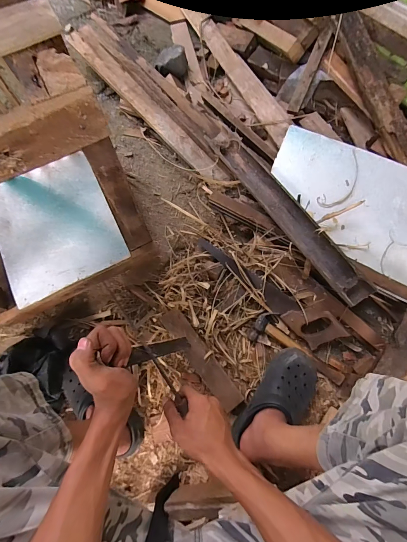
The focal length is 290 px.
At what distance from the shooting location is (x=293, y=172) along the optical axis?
2.572ft

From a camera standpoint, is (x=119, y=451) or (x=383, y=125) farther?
(x=383, y=125)

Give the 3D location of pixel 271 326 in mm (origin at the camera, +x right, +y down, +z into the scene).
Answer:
(171, 140, 746)

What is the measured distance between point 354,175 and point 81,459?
0.813 metres

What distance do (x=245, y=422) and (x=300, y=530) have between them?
0.344 metres

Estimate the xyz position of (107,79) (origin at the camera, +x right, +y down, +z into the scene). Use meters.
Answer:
(-0.306, -0.614, 0.944)

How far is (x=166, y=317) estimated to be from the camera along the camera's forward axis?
778 millimetres

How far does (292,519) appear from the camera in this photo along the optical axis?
328mm

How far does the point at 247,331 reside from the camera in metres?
0.766

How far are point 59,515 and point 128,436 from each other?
1.273 ft

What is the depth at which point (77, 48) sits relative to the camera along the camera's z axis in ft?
3.147

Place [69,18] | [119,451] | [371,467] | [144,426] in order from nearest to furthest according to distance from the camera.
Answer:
[371,467] → [119,451] → [144,426] → [69,18]

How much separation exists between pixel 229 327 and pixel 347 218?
0.410 metres

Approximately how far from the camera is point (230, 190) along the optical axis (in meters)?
0.838

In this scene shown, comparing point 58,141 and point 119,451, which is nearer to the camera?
point 58,141

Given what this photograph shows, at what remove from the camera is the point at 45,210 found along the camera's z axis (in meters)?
0.754

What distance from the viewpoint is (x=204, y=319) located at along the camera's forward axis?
770mm

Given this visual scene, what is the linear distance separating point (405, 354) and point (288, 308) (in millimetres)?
265

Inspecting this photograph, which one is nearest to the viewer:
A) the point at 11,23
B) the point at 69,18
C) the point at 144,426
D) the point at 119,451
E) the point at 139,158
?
the point at 11,23

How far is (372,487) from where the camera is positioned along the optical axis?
35.8cm

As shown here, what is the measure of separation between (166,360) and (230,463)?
1.280ft

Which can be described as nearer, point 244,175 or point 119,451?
point 119,451

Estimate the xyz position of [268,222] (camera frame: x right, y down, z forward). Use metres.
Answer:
(0.166, -0.123, 0.749)
